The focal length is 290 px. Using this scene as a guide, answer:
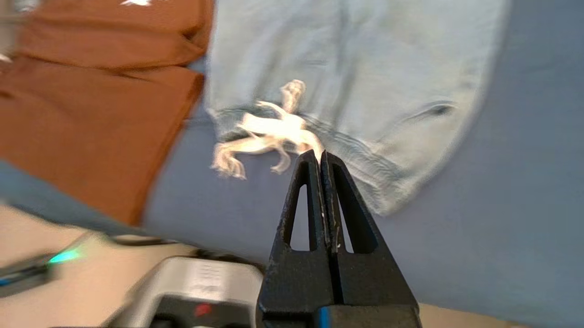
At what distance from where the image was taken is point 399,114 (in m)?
0.413

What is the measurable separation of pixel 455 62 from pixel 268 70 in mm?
286

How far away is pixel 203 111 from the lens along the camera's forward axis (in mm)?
500

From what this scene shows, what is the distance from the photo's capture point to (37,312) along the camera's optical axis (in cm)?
107.8

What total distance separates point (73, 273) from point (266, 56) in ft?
3.788

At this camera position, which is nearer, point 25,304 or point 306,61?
point 306,61

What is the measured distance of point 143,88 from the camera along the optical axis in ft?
1.708

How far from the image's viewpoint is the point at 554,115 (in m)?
0.402

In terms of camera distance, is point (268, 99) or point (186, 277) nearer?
point (268, 99)

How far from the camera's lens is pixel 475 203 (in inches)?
15.42

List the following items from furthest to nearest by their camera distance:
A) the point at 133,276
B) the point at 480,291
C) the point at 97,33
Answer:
1. the point at 133,276
2. the point at 97,33
3. the point at 480,291

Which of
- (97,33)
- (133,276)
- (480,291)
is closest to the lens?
(480,291)

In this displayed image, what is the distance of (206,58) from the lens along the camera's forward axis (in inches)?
20.82

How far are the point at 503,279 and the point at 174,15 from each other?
0.694m

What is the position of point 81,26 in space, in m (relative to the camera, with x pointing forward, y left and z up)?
(0.583, 0.427, 0.283)

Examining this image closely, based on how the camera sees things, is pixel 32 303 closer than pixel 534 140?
No

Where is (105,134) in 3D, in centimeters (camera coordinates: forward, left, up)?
(50.8, 32.8, 5.6)

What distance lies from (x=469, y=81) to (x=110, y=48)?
0.630 m

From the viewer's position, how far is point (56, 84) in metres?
0.545

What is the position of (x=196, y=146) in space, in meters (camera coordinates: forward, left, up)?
(0.486, 0.161, 0.035)

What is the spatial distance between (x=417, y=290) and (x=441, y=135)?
218mm

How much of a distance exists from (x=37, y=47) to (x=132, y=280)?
810 millimetres

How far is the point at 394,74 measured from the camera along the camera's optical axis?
1.417ft
